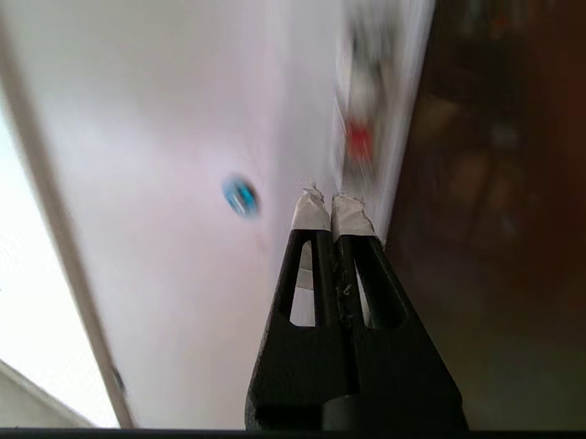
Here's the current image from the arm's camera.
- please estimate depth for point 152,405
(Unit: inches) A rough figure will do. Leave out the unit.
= 43
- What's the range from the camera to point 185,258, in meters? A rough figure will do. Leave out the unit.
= 0.70
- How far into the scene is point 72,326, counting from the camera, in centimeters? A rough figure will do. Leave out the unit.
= 101
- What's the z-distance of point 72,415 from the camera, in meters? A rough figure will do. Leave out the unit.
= 1.41
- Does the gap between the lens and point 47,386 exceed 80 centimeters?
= yep
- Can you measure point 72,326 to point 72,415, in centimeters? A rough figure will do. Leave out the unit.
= 63
